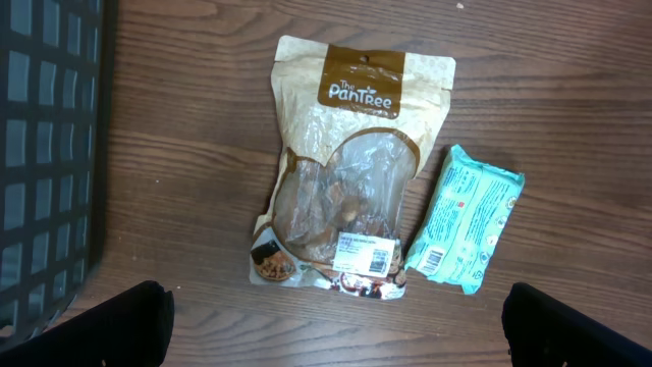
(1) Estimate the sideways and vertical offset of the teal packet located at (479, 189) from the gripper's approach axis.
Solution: To line the gripper up with the teal packet located at (479, 189) in its own frame, it should move 13.3 centimetres to the right and 6.0 centimetres down.
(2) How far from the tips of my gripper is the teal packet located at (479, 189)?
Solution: That's about 24.0 centimetres.
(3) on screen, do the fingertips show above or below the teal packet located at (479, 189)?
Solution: The fingertips appear below the teal packet located at (479, 189) in the 2D image.
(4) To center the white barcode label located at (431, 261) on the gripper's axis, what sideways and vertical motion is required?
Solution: The gripper should go 9.4 centimetres to the right and 12.5 centimetres down.
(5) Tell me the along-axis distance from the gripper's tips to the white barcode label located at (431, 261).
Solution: 17.2 centimetres or so.
